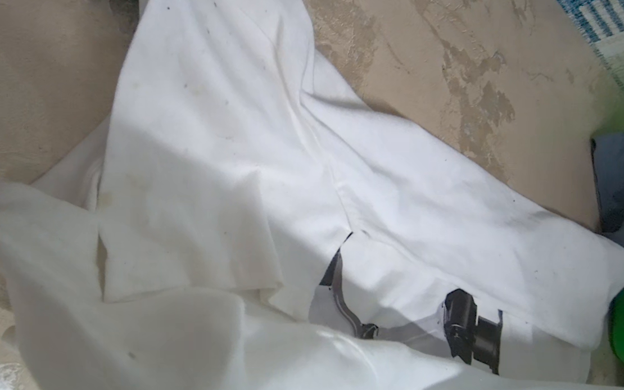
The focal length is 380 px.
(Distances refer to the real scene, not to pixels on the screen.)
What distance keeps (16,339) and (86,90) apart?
13.1 centimetres

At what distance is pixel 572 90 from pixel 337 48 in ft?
1.31

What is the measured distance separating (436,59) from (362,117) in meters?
0.15

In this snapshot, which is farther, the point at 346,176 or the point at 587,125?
the point at 587,125

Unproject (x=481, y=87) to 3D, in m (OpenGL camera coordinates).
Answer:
(0.168, 0.103, -0.446)

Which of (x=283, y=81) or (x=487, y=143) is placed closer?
(x=283, y=81)

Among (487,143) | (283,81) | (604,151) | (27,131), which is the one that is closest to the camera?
(27,131)

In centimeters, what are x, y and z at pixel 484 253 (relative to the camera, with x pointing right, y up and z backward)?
(15.7, -5.3, -40.5)

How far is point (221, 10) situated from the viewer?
0.20 m

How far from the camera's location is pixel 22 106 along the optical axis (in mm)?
172

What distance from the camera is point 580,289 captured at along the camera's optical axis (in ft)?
1.66

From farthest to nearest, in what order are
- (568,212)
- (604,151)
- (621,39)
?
1. (621,39)
2. (604,151)
3. (568,212)

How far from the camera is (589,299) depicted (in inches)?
20.12

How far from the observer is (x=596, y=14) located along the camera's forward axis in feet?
2.01

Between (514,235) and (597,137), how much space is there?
0.26 metres

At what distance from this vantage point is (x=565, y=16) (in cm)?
58.0

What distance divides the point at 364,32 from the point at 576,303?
0.39 metres

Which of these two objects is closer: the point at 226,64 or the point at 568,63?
the point at 226,64

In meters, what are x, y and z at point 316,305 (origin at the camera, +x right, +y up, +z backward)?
(0.000, -0.074, -0.274)

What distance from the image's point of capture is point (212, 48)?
0.20 metres

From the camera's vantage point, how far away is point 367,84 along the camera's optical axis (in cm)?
33.9

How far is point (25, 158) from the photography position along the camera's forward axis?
0.560 ft

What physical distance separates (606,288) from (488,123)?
0.775 ft
